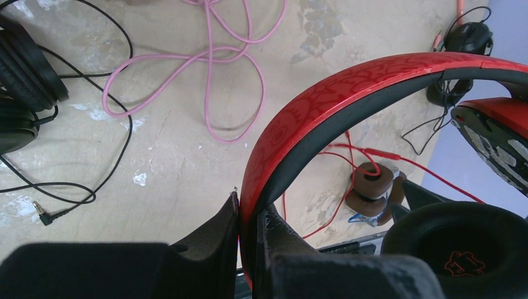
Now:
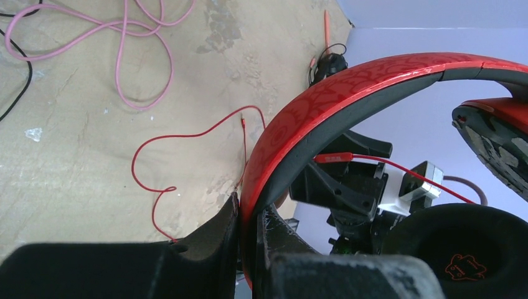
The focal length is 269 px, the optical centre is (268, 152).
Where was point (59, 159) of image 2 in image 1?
[163, 198]
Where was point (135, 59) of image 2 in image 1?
[225, 87]
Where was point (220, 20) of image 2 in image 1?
[316, 18]
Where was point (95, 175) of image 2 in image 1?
[196, 209]
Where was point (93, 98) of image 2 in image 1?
[187, 136]
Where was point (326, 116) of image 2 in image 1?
moved
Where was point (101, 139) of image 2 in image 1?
[199, 175]
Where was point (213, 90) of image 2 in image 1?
hidden
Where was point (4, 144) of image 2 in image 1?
[118, 192]
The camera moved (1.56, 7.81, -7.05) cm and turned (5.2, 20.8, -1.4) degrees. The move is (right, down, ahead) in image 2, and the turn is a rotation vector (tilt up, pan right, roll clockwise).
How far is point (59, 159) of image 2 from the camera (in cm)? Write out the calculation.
Match in image 1: (163, 198)
Lens distortion: small
Corrected for the turn = (163, 198) rotated by (-5.2, -20.8, 1.4) degrees = (18, 235)
Shift in y = 235 - 159 = 76 px
Pixels from centre = 235 - 152 = 83 px
Depth = (focal length * move down - pixels from centre * move ahead) / shift = (269 * 7.81 - 83 * (-7.05)) / 76 = (2100.89 - (-585.15)) / 76 = 2686.04 / 76 = 35.3 cm
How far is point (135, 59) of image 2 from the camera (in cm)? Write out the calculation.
Match in image 1: (225, 87)
Lens distortion: small
Corrected for the turn = (225, 87) rotated by (-5.2, -20.8, 1.4) degrees = (117, 103)
Shift in y = 103 - 59 = 44 px
Pixels from centre = 103 - 152 = -49 px
Depth = (focal length * move down - pixels from centre * move ahead) / shift = (269 * 7.81 - (-49) * (-7.05)) / 44 = (2100.89 - 345.45) / 44 = 1755.44 / 44 = 39.9 cm
